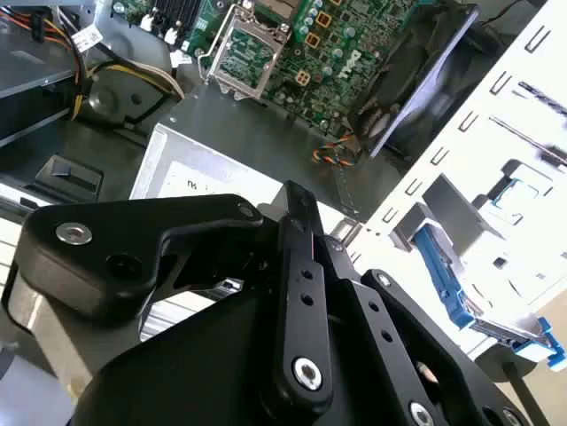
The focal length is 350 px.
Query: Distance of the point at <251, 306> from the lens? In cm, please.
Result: 8.3
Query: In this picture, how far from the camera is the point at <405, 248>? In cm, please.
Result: 29.2
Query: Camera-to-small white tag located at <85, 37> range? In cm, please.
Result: 28.3
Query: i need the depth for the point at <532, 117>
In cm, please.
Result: 34.4
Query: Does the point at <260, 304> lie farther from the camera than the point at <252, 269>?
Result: no
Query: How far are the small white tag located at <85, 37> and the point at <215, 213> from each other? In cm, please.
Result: 27.1
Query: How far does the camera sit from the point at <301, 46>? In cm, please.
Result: 30.9
